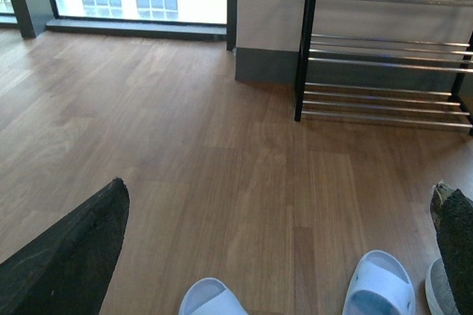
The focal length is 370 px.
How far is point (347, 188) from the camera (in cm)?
82.7
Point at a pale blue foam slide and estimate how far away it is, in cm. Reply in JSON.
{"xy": [380, 294], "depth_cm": 56.9}
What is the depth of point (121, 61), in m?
1.389
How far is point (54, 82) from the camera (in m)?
1.237
